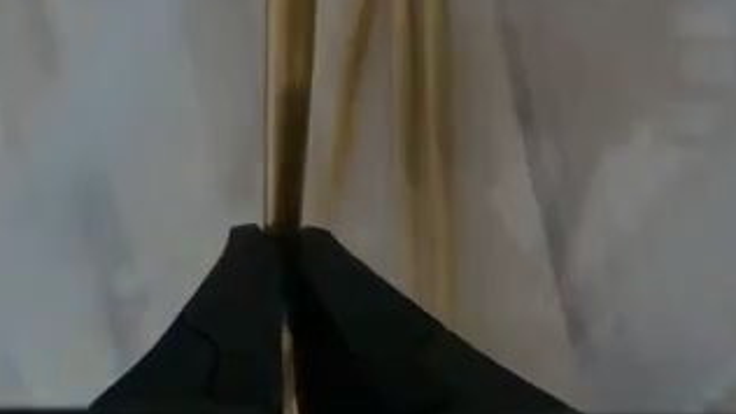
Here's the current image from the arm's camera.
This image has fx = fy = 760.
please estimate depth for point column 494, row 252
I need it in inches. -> about 9.0 inches
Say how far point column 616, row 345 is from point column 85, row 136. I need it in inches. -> about 7.0 inches
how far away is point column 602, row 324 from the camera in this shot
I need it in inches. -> about 8.9 inches
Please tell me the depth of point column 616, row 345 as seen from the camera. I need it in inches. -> about 9.0 inches
